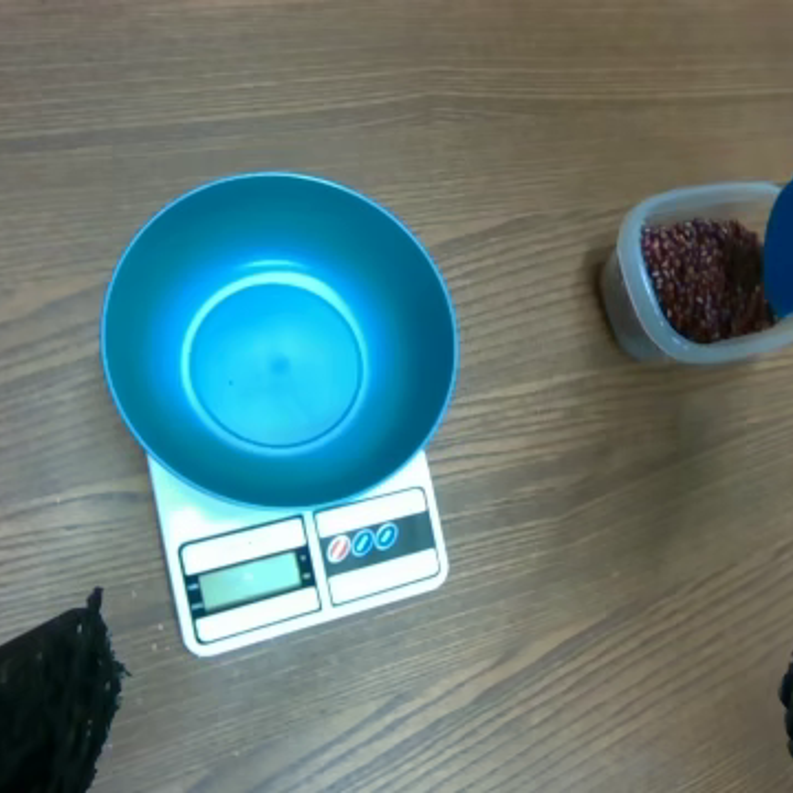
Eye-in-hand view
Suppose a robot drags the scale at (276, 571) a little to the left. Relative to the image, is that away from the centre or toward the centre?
away from the centre
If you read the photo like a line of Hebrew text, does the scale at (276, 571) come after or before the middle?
after
